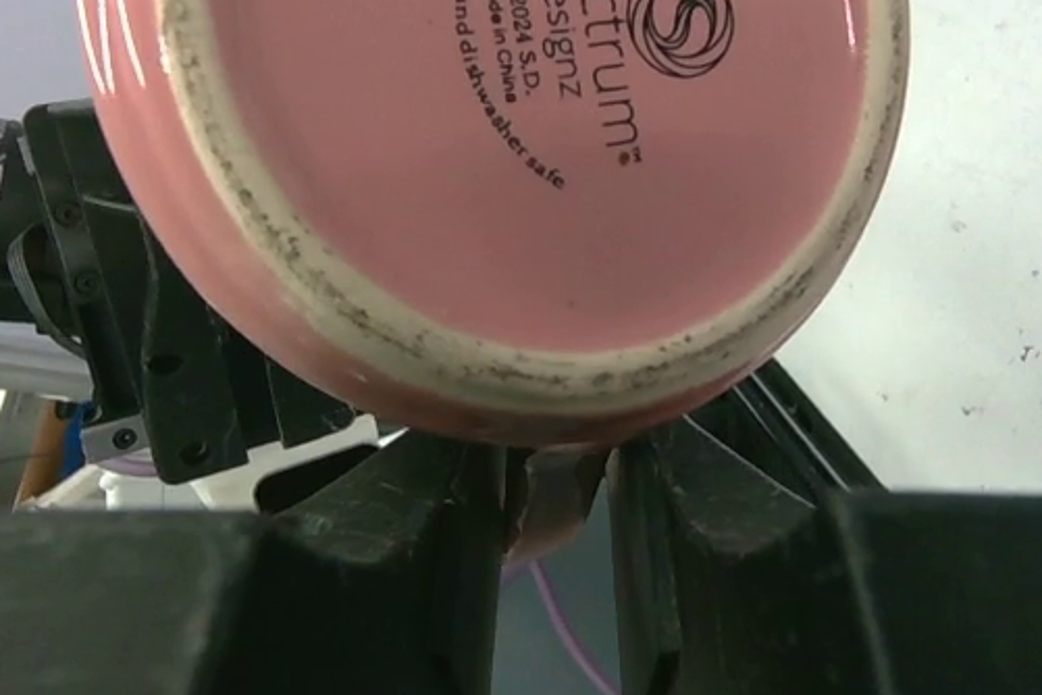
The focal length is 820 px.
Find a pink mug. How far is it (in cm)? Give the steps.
Location: (500, 75)
Endpoints: (98, 107), (901, 107)
Span in pixels = 901 − 98 = 803 px
True span ≈ 8.4 cm
Depth = focal length × true span ÷ span in pixels = 820 × 8.4 ÷ 803 = 8.6 cm
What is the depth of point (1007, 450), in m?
0.413
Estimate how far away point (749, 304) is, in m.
0.085
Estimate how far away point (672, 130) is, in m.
0.085
